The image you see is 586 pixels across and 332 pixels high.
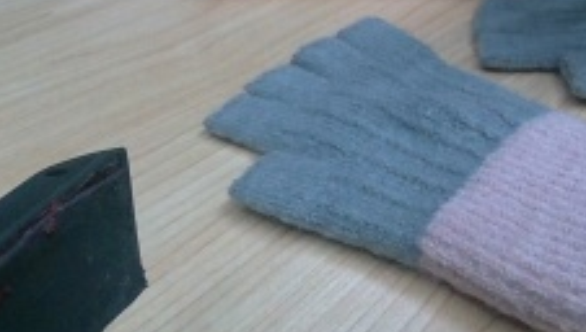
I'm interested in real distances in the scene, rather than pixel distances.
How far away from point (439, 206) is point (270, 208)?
0.05 m

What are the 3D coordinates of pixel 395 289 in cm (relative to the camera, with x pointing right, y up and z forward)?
(2.9, -3.5, 15.7)

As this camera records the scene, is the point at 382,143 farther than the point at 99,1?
No

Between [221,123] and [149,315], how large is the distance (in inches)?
3.27

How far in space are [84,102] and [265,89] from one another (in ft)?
0.27

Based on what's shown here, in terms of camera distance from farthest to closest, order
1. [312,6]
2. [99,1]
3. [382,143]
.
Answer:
[99,1] > [312,6] > [382,143]

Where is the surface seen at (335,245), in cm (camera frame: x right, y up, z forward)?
(1.3, -2.4, 17.2)

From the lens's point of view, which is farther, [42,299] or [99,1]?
[99,1]

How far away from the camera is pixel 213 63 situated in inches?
10.50

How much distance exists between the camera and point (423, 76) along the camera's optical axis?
224 mm

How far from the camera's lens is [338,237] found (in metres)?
0.17

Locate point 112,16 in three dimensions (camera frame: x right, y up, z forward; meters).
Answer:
(-0.097, 0.081, 0.318)

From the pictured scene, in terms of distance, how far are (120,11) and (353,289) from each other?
0.23 m

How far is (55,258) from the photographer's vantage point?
7.6 centimetres

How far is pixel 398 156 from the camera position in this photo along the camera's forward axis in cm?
18.4

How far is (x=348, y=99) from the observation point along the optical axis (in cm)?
21.5

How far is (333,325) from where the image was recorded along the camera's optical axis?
15.0cm

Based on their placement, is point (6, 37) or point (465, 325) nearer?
point (465, 325)

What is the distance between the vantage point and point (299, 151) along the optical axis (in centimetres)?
19.9

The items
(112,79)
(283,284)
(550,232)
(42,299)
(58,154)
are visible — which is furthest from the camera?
(112,79)

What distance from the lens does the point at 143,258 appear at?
0.18 meters

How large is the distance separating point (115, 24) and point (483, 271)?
0.795 feet

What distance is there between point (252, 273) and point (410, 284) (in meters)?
0.05
